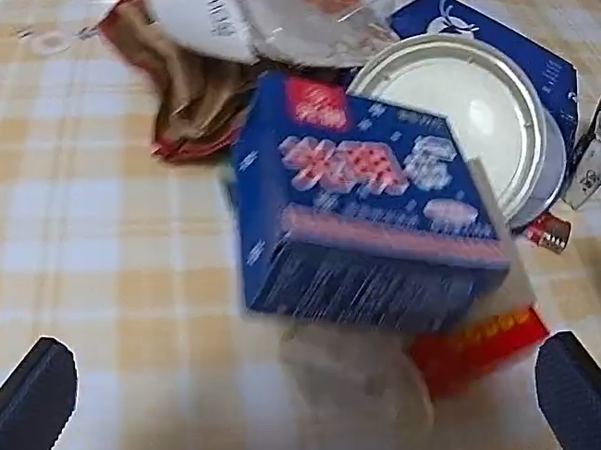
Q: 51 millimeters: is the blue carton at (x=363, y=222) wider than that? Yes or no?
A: Yes
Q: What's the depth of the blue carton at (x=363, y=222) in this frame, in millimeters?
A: Estimated at 171 millimeters.
